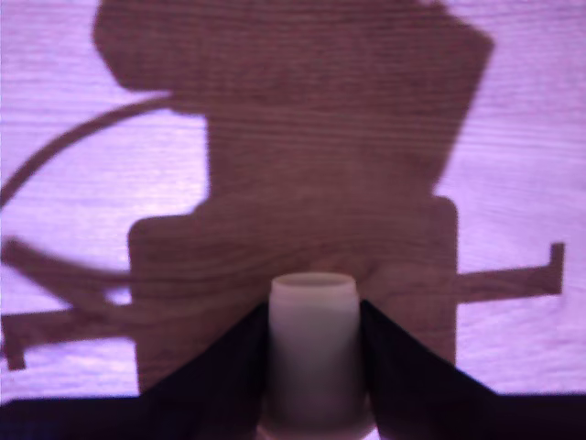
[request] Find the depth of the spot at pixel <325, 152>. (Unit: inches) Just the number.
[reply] 5.1
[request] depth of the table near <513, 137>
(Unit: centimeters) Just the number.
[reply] 13.4
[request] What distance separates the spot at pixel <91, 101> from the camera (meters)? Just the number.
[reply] 0.119
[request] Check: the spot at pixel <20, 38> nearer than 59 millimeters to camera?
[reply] no
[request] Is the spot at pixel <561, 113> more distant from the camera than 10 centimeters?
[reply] yes
